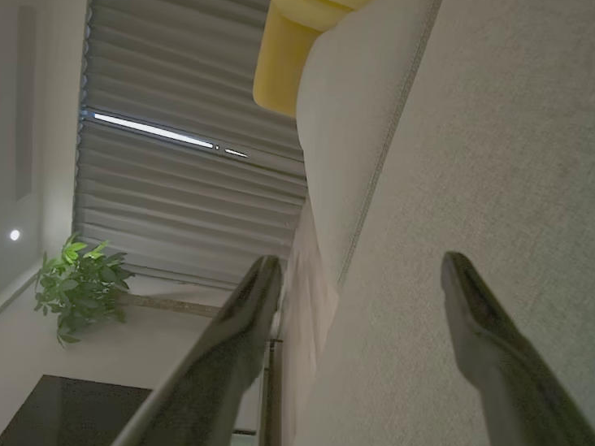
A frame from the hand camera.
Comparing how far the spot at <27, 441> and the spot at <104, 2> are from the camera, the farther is the spot at <104, 2>.
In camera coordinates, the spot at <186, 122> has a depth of 12 ft.
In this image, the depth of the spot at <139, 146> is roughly 13 ft.
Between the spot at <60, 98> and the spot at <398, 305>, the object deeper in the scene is the spot at <60, 98>.
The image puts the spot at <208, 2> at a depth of 11 ft.
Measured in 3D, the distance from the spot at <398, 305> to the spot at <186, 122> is 13 ft.
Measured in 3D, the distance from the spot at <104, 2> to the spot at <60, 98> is 3 ft.
